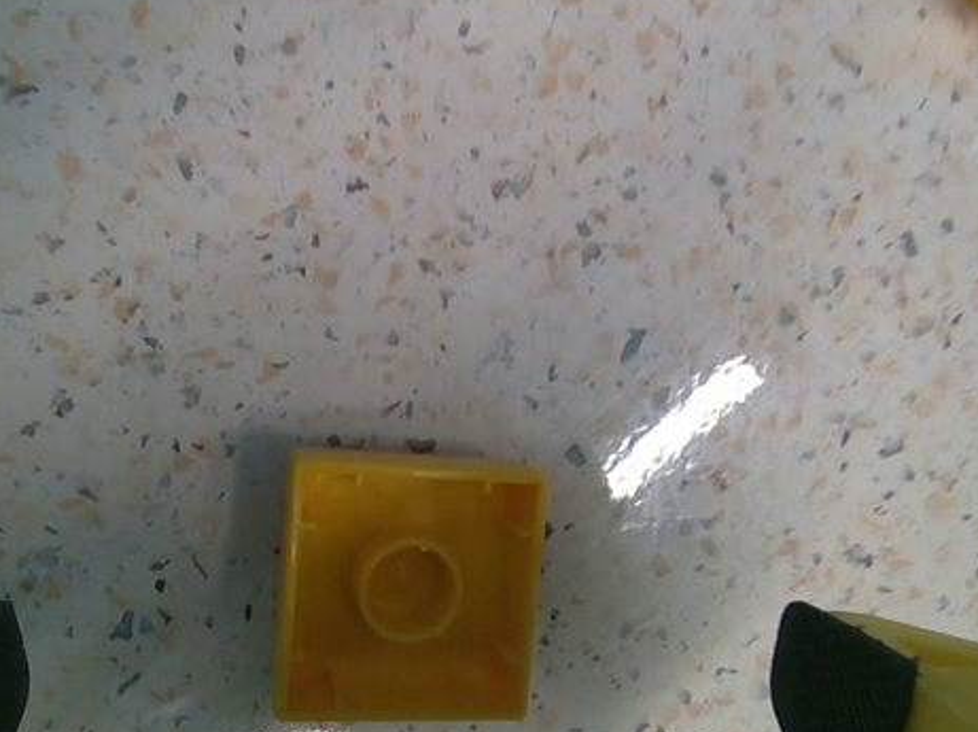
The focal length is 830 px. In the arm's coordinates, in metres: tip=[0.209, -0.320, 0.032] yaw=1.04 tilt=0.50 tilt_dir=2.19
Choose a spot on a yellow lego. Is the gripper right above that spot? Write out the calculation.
Yellow lego: at (410, 603)
Spot straight below the gripper: (381, 619)
Error right in the image ≈ 0.004 m
Error up in the image ≈ 0.001 m
Image right, in the arm's axes = (cos(yaw), sin(yaw)) = (cos(1.04), sin(1.04)) = (0.506, 0.862)
Image up, in the arm's axes = (-sin(yaw), cos(yaw)) = (-0.862, 0.506)
Move = error right × image right + error up × image up = 0.004 × (0.506, 0.862) + 0.001 × (-0.862, 0.506) = (0.001, 0.004) m
New position = tip + move = (0.209, -0.320) + (0.001, 0.004) = (0.210, -0.316) m
Length of the move = √(0.001² + 0.004²) = 0.004 m
Lined up (within 0.02 m)? 0.004 < 0.02, so yes
